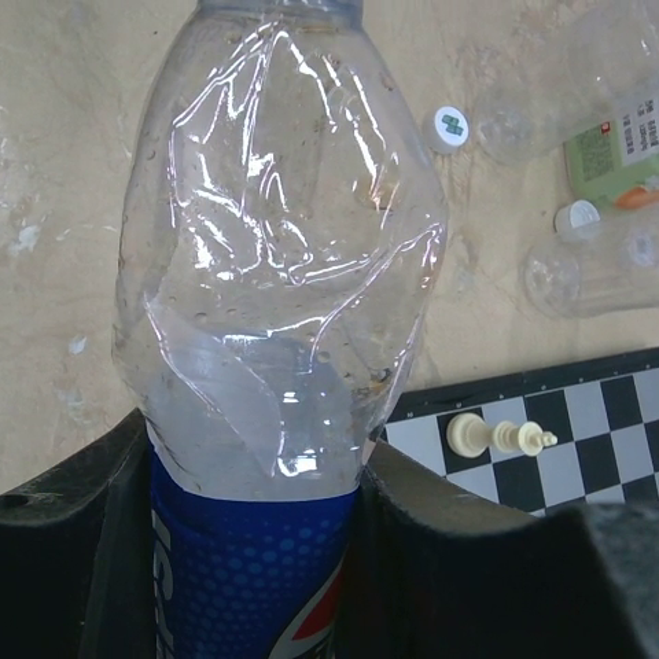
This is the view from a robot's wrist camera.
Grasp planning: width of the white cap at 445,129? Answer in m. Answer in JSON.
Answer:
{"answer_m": 0.034}
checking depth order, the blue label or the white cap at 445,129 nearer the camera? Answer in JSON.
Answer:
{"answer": "blue label"}
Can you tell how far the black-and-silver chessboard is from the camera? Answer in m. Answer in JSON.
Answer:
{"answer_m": 0.372}
